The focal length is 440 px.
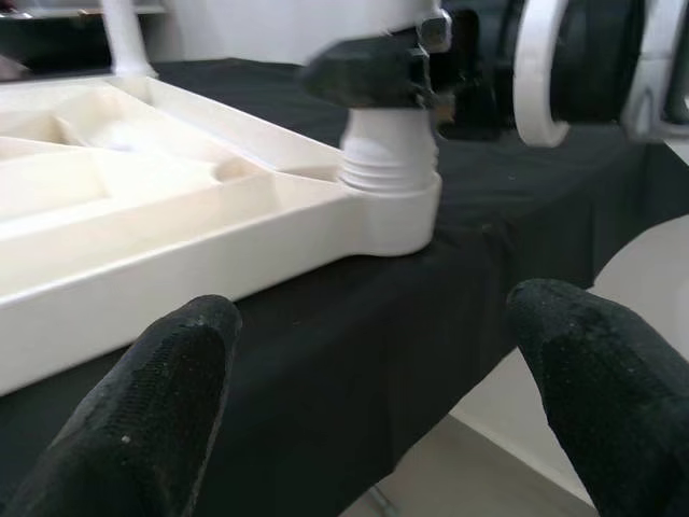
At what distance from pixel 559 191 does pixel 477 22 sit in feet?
0.709

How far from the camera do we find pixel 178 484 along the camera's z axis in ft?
0.214

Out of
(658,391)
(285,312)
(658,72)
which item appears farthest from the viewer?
(285,312)

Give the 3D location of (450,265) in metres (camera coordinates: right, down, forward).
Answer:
(0.059, 0.002, 0.261)

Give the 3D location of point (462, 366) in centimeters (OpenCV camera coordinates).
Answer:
(7.0, 6.6, 27.7)

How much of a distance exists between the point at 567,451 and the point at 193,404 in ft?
0.216

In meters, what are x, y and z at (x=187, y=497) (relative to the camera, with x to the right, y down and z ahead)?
(-0.026, 0.037, 0.069)

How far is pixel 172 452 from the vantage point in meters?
0.065

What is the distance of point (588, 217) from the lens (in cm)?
37.3

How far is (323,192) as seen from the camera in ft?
0.818

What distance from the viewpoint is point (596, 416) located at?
7.0 centimetres

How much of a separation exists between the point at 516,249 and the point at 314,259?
0.147 meters

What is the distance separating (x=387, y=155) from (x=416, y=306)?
8.3 centimetres

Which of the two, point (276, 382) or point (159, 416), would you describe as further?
point (276, 382)

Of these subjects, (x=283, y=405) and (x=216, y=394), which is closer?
(x=216, y=394)

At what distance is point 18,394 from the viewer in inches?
6.65

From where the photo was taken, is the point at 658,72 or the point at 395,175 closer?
the point at 658,72

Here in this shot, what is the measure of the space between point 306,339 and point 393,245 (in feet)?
0.271

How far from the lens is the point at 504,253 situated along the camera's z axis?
0.294m

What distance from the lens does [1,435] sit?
15.6cm

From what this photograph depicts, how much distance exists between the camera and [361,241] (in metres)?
0.258

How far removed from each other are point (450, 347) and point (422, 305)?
0.039 meters

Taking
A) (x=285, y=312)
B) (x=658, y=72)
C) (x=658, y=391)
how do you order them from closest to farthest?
(x=658, y=391)
(x=658, y=72)
(x=285, y=312)
